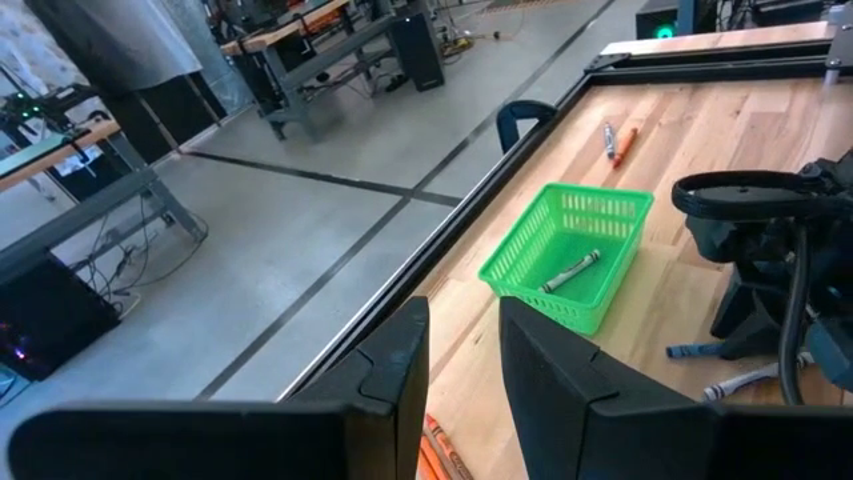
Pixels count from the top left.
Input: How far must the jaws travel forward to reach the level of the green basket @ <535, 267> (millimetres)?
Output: 324mm
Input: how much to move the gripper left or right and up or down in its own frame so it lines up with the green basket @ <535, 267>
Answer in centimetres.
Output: right 10.0cm, down 12.4cm
